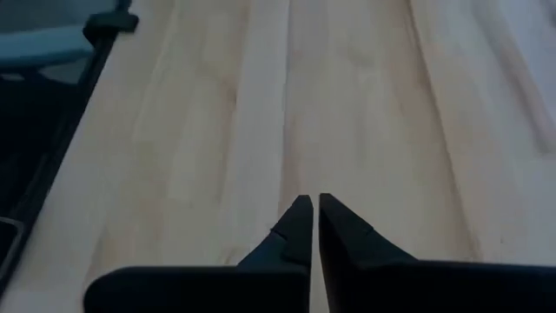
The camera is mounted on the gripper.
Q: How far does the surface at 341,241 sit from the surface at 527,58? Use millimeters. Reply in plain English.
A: I get 327 mm.
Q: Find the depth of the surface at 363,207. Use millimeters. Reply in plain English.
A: I'd estimate 215 mm.
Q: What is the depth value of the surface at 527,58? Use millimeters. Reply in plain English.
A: It's roughly 272 mm from the lens.
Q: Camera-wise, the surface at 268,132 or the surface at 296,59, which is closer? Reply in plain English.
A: Going with the surface at 268,132.
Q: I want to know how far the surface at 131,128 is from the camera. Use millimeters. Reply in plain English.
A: It's about 263 mm away.
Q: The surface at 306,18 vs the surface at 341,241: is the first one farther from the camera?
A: yes
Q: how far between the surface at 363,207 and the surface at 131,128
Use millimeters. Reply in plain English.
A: Somewhere around 219 mm.
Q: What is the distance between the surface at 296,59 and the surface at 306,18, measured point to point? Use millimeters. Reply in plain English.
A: Roughly 64 mm in a straight line.
